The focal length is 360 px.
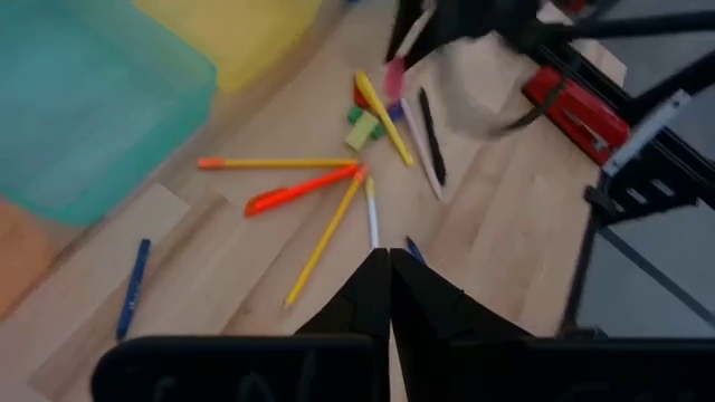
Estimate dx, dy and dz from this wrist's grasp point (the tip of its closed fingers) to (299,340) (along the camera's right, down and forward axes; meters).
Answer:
(-0.016, -0.005, -0.073)

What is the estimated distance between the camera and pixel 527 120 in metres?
0.563

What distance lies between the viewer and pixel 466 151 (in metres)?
0.495

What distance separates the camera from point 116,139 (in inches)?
13.51

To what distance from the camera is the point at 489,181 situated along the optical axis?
0.491 metres

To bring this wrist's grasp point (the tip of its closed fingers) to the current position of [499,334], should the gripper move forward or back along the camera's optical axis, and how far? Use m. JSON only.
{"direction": "back", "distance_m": 0.051}

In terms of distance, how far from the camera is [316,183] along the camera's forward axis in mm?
392

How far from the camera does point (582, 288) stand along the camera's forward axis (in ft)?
1.581

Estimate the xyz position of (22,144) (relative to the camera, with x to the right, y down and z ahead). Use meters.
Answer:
(-0.296, -0.053, 0.314)

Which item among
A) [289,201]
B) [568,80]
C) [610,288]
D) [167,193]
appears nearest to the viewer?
[167,193]

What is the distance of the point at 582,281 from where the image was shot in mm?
486

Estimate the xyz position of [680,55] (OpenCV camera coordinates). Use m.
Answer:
(2.347, -1.093, 2.621)

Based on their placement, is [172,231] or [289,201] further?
[289,201]

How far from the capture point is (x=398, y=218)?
42.1 cm

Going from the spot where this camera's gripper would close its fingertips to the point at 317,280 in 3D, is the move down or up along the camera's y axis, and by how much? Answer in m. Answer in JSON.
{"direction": "down", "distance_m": 0.058}

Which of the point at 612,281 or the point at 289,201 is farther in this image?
the point at 612,281

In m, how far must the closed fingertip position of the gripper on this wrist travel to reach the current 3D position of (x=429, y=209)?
0.340

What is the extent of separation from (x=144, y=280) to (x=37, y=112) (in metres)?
0.185

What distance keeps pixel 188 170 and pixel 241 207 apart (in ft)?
0.208

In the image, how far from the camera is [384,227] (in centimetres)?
41.1

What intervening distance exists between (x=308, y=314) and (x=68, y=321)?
0.195 metres

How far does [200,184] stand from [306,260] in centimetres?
12.9

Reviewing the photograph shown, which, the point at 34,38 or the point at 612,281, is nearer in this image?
the point at 34,38

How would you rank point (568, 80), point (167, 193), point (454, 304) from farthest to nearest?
point (568, 80), point (167, 193), point (454, 304)

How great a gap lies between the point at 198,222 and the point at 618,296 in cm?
195.5

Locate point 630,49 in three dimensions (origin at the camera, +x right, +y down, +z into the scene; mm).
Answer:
(1811, -1037, 2394)

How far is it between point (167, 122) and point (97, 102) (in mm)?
91
